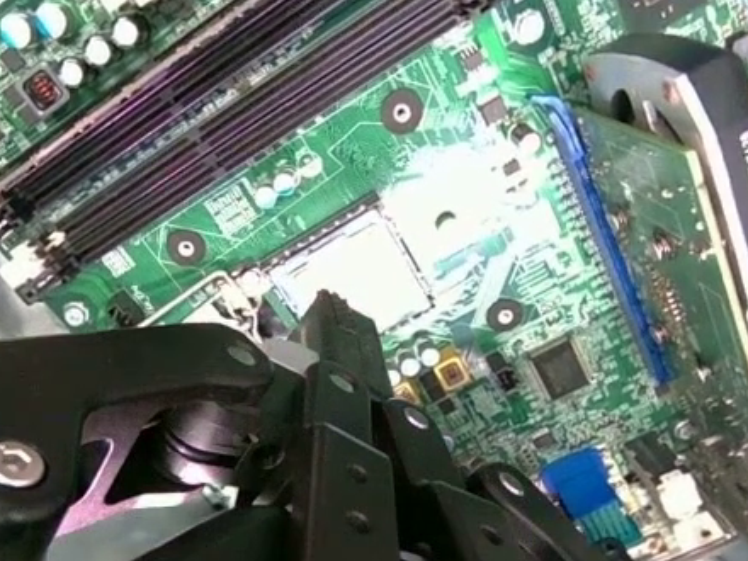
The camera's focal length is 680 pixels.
Judging by the image, how wide do you think the chip @ [556, 366] is in mm?
15 millimeters
